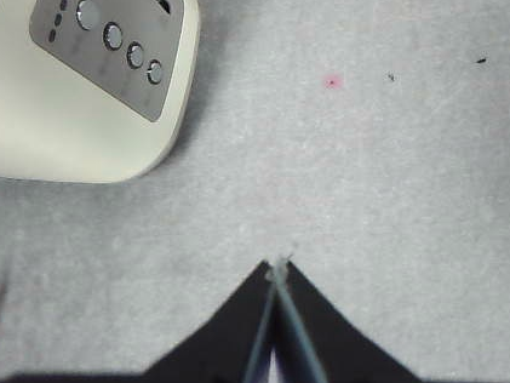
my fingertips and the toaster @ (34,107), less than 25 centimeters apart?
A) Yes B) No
A) Yes
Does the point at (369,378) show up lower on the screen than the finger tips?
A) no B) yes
B) yes
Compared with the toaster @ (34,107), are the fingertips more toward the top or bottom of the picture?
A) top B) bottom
B) bottom
